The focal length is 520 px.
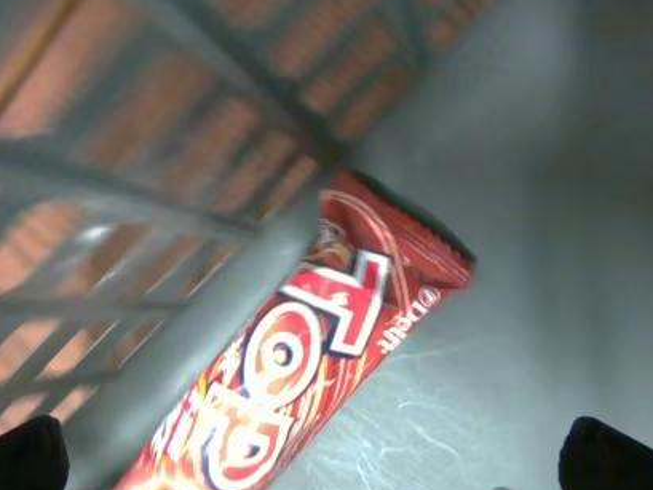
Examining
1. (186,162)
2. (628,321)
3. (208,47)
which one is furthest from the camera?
(628,321)

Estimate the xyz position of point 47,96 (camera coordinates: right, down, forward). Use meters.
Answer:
(-0.044, -0.023, 0.081)

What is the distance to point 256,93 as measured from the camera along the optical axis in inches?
4.66

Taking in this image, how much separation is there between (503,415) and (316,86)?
4.42 inches

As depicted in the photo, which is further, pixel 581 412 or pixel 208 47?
pixel 581 412

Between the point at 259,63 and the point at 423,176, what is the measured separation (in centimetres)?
7.4

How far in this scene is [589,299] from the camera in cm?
15.5

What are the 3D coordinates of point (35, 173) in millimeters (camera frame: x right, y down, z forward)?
(-52, -13, 92)

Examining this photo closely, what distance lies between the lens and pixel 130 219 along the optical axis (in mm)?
124

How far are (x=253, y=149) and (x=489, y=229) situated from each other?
76 mm

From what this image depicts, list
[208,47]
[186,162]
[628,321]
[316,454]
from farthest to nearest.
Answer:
[316,454] > [628,321] > [186,162] > [208,47]

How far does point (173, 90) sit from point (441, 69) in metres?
0.10

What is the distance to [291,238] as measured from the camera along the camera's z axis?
17.4cm

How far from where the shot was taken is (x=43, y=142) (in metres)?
0.09

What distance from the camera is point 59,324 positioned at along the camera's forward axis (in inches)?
5.59

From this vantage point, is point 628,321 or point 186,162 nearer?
point 186,162

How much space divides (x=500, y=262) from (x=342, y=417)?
72 mm

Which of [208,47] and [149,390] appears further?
[149,390]

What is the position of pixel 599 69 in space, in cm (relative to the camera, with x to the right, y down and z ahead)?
(8.0, -5.2, 15.6)

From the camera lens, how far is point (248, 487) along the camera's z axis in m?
0.16

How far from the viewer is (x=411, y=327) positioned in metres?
0.16

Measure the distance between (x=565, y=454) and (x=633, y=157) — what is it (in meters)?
0.10

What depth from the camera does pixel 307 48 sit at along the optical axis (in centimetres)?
11.8
